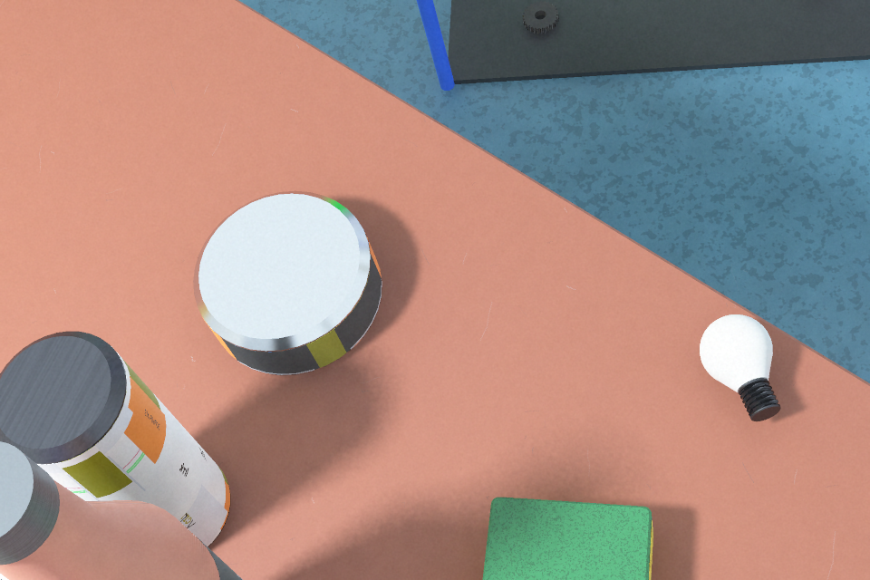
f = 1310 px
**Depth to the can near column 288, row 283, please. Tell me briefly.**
601 millimeters from the camera.

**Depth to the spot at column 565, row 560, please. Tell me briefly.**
525 millimeters from the camera.

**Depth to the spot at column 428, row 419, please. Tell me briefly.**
596 millimeters from the camera.

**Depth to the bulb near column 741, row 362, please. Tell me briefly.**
554 millimeters from the camera.

